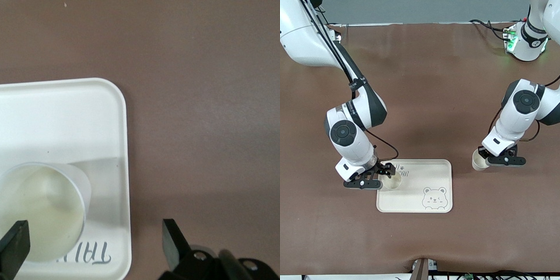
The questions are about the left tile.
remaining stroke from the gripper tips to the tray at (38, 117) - 4 inches
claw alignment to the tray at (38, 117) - 3 inches left / 3 inches up
